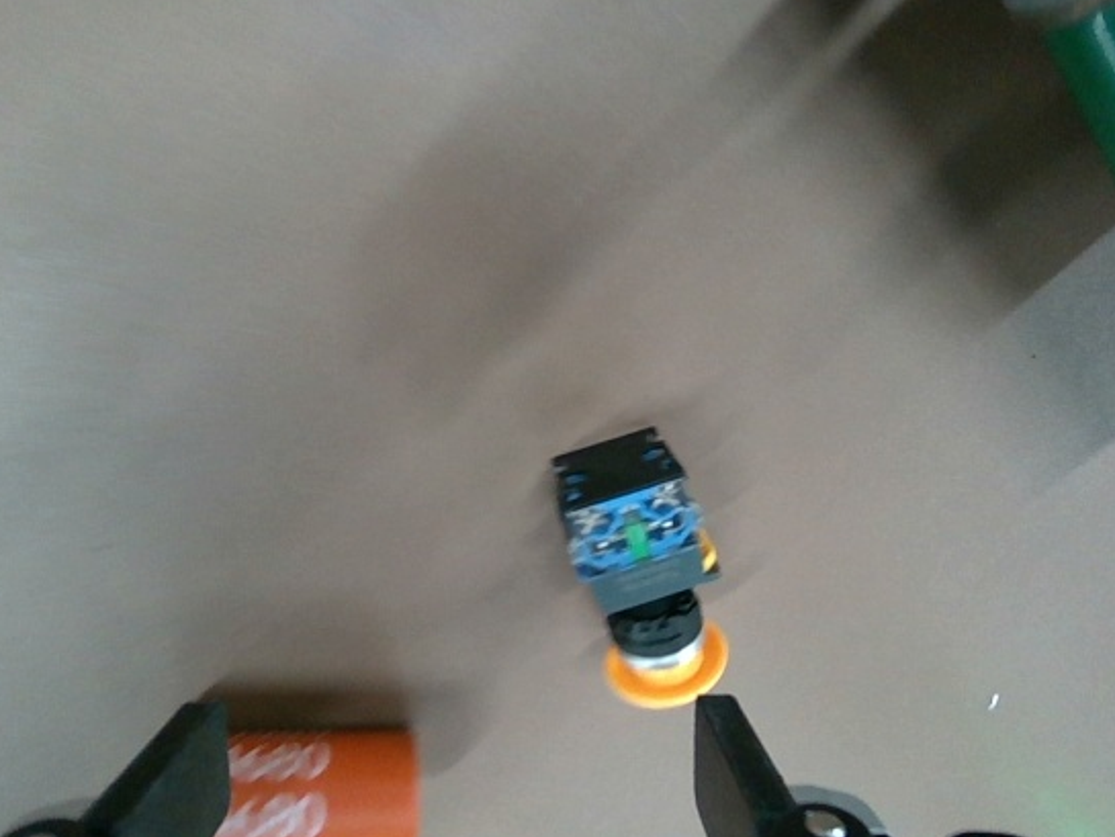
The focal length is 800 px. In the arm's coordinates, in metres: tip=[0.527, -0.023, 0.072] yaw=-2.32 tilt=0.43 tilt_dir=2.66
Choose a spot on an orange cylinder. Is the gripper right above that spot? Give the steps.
Orange cylinder: pixel (309, 809)
Where the gripper would land: (446, 498)
Offset right in the image ≈ -0.048 m
Offset up in the image ≈ -0.084 m
Image right, in the arm's axes = (cos(yaw), sin(yaw)) = (cos(-2.32), sin(-2.32)) = (-0.681, -0.732)
Image up, in the arm's axes = (-sin(yaw), cos(yaw)) = (0.732, -0.681)
Move = offset right · image right + offset up · image up = -0.048 · (-0.681, -0.732) + (-0.084) · (0.732, -0.681) = (-0.029, 0.092) m
Goal = tip + move = (0.527, -0.023) + (-0.029, 0.092) = (0.498, 0.069) m
Length of the move = √((-0.029)² + 0.092²) = 0.096 m
Lined up (within 0.02 m)? 0.096 ≥ 0.02, so no
